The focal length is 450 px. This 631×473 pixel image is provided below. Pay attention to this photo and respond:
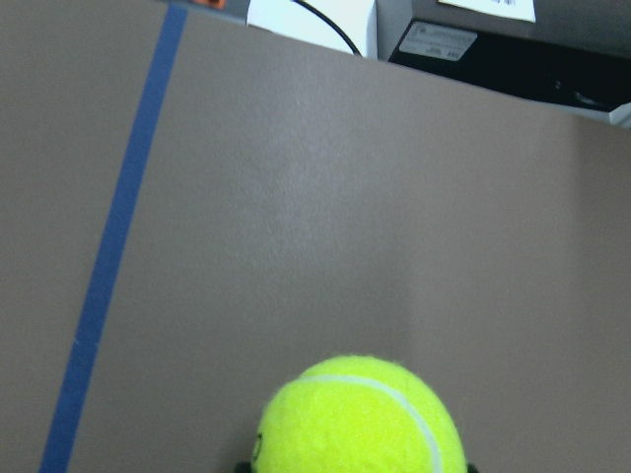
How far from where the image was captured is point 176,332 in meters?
0.20

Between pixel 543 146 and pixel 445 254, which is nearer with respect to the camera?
pixel 445 254

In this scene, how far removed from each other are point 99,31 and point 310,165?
4.81 inches

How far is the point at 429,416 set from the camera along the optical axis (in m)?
0.14

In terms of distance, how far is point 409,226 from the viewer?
0.23m

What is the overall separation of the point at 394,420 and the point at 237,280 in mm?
102

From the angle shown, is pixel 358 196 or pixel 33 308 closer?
pixel 33 308

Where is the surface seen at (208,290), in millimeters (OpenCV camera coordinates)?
(-48, 25, 203)

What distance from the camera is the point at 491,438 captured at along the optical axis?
0.21m

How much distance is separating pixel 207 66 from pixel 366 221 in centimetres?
11.2

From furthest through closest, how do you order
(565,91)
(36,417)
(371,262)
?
1. (565,91)
2. (371,262)
3. (36,417)

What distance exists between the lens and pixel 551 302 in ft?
0.78

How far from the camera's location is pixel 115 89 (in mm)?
217

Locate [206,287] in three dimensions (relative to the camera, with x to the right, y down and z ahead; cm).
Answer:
(-4.9, 2.3, 20.4)

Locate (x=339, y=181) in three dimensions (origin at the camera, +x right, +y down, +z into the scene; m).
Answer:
(0.012, -0.027, 0.231)

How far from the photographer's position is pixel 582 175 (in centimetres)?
26.5

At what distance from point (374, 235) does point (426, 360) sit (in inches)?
2.56

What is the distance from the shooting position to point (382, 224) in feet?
0.75

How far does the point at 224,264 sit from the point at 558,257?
17.8cm

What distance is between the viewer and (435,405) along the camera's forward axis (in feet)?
0.46

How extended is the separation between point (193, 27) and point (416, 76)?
0.404 ft

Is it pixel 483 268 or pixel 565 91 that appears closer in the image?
pixel 483 268

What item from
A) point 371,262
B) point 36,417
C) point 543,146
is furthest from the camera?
point 543,146
